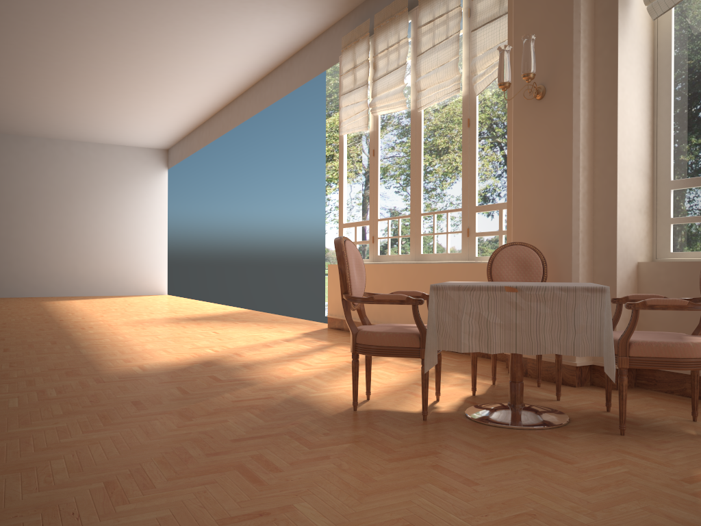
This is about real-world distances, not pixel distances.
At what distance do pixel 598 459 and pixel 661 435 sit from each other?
564 millimetres

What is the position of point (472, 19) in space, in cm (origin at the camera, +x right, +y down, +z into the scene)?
(109, -223, 541)

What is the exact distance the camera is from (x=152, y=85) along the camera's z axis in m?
10.9

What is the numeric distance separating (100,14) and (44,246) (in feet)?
30.0

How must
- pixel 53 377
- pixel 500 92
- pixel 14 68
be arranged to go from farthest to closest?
pixel 14 68, pixel 500 92, pixel 53 377

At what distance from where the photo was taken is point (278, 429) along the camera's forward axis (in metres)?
2.82

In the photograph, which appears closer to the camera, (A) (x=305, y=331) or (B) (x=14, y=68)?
(A) (x=305, y=331)

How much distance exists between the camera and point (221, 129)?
1243cm

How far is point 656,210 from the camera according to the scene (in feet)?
12.8

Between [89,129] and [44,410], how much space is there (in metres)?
12.7

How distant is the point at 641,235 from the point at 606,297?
1511mm

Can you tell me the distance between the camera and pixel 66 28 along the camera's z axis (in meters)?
8.26

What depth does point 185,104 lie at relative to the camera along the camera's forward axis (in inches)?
476

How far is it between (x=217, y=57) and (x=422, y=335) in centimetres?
773

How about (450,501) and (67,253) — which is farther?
(67,253)

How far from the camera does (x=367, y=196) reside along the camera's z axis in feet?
23.4

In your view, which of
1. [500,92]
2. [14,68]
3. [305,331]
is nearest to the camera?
[500,92]

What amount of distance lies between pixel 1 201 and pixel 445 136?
13.0 metres

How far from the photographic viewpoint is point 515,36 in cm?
432

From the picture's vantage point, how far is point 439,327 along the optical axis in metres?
2.82

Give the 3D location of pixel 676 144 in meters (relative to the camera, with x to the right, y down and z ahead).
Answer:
(2.05, -0.79, 3.81)

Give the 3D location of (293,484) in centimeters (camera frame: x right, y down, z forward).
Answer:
(-20, 74, 211)

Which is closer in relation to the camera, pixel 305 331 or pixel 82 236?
pixel 305 331
